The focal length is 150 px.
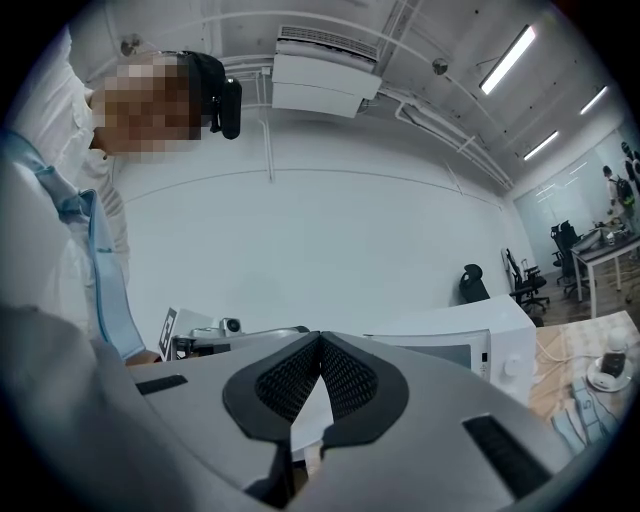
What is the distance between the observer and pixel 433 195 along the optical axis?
58.00 inches

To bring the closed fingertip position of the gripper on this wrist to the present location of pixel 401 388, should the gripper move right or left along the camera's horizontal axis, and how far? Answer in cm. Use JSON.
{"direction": "right", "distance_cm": 3.9}

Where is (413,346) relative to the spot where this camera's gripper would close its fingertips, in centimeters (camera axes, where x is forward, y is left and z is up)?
(21.2, -24.5, -17.5)

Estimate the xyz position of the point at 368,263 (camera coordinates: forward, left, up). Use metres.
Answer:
(1.007, -0.331, -0.043)

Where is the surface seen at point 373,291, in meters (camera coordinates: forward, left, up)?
(0.959, -0.353, -0.227)

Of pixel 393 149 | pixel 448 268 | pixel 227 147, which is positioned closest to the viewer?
pixel 227 147

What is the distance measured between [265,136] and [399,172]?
1402mm

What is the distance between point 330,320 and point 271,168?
3.831ft

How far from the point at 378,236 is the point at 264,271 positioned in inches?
32.80

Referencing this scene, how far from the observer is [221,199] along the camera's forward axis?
0.897 meters

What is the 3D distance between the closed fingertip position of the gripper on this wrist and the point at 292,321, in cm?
77.3

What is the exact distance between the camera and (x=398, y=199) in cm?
127.3

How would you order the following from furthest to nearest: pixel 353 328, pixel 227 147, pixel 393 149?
pixel 393 149 → pixel 227 147 → pixel 353 328

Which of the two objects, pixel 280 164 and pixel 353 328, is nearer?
pixel 353 328

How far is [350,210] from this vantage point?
1.098m

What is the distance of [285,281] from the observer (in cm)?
85.2

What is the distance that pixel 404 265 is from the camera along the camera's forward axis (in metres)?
1.076

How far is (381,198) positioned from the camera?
1.218m

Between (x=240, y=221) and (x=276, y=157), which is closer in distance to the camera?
(x=240, y=221)

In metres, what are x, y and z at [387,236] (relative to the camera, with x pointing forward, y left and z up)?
(1.112, -0.522, 0.161)

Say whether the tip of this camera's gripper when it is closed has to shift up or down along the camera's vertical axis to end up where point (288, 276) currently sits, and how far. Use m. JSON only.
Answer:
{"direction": "down", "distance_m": 0.059}

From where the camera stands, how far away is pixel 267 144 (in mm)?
1088

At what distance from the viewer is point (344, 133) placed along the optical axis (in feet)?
4.687

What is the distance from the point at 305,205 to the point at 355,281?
2.026 feet

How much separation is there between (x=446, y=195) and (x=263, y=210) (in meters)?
2.195

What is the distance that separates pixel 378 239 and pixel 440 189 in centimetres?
145.0

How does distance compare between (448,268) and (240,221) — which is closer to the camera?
(240,221)
